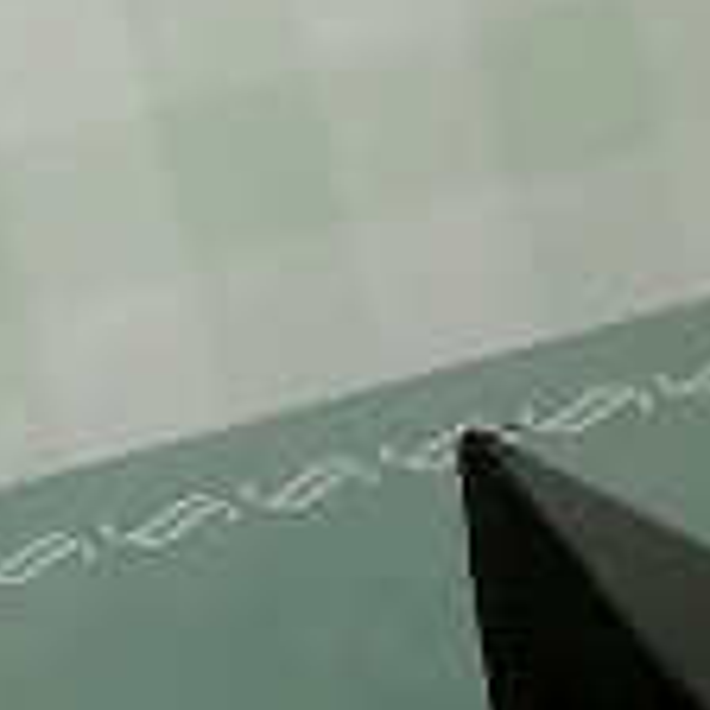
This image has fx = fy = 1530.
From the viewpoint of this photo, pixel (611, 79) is 376 mm away.
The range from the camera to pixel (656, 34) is 376 mm.
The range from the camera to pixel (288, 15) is 359 mm.
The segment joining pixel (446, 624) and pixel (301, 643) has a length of 36 mm.
